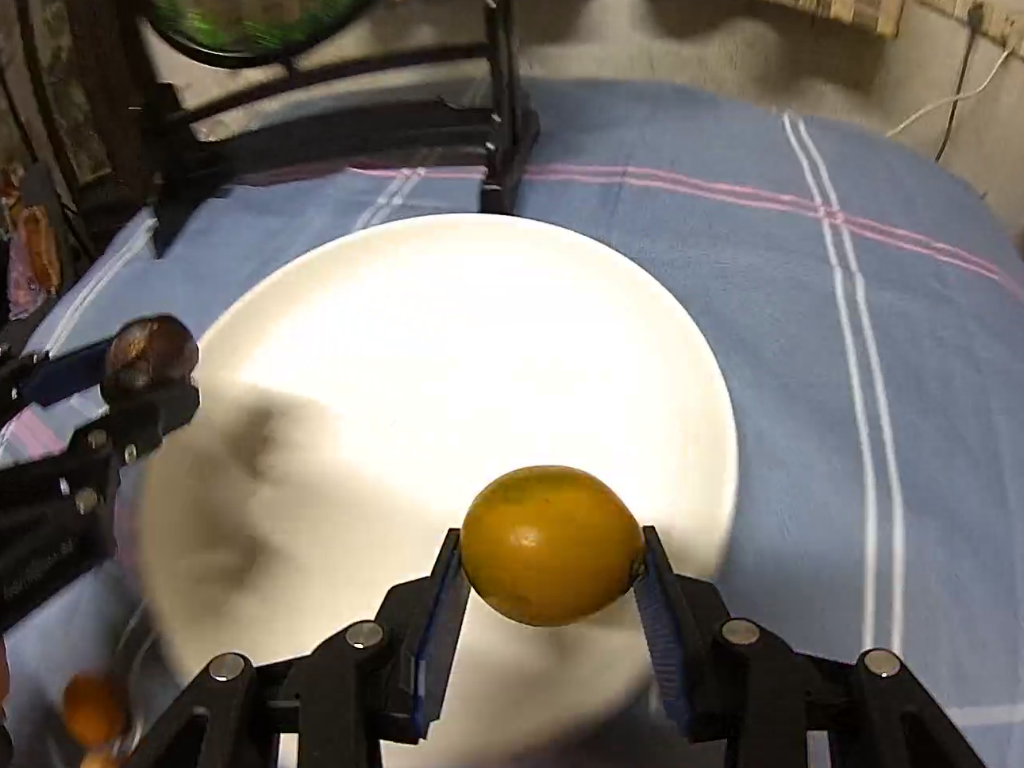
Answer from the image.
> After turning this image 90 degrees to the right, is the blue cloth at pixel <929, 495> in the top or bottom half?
bottom
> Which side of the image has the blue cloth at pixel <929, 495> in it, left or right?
right
